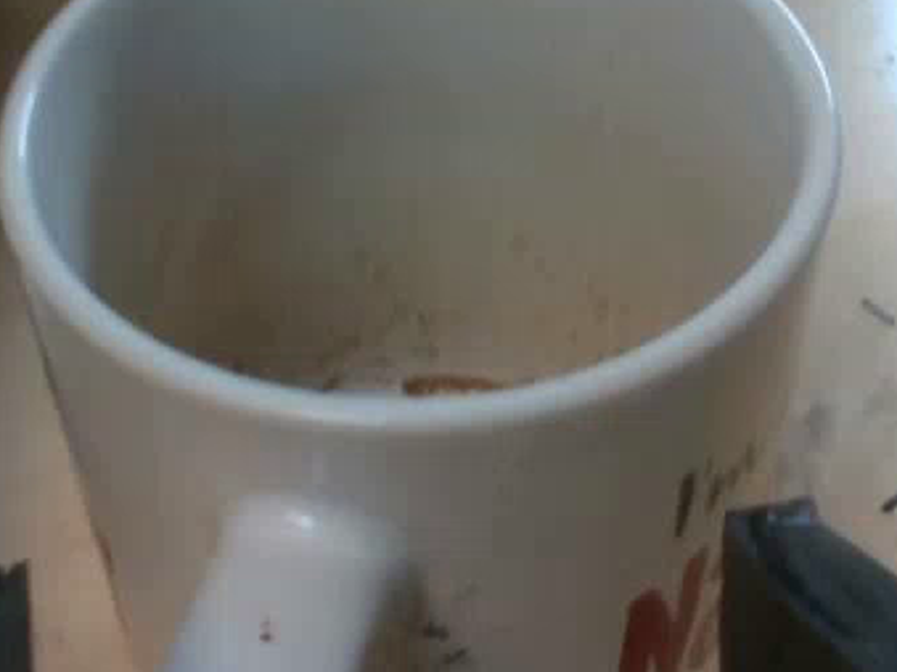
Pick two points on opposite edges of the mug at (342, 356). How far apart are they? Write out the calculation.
Actual span ~ 7.8 cm
Opposite edges: (23, 282), (762, 454)
Span in pixels = sqrt((762 - 23)**2 + (454 - 282)**2) = 759 px
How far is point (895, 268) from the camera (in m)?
0.279
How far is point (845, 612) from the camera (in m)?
0.108
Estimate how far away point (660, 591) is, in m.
0.165
